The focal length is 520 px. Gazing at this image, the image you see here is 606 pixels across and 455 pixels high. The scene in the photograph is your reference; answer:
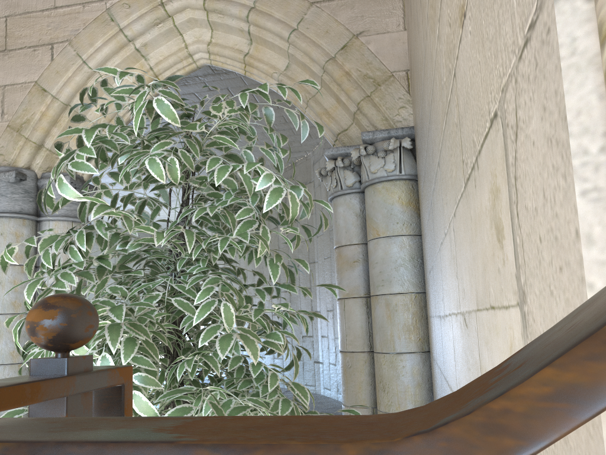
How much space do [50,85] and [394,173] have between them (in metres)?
1.76

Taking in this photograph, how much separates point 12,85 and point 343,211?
1796 millimetres

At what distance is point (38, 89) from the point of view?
2610 mm

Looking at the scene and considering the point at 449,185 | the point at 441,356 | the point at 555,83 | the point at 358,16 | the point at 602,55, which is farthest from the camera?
the point at 358,16

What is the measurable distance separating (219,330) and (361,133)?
1.49m

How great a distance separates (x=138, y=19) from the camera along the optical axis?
100.0 inches

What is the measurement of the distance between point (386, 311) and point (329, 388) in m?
4.84

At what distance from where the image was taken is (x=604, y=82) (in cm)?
19

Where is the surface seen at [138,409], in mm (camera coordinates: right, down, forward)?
(-280, 268, 894)

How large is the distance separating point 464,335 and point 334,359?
19.7 feet

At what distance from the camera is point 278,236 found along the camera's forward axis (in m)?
8.21

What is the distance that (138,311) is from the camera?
0.92m

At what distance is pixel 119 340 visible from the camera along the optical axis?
771 mm

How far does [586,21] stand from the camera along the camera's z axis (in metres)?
0.21

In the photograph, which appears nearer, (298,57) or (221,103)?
(221,103)

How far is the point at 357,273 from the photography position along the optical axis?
2.28 m

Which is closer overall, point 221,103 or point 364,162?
point 221,103

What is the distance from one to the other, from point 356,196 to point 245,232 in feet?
4.87

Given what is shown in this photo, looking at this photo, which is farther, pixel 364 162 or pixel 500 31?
pixel 364 162

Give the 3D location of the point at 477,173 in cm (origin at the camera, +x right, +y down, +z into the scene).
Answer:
(16, -7, 47)

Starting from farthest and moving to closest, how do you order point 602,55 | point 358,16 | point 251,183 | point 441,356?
point 358,16 → point 441,356 → point 251,183 → point 602,55

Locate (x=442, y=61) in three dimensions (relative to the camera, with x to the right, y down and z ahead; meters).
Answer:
(0.19, -0.26, 0.72)

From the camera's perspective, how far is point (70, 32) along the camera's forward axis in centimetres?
261
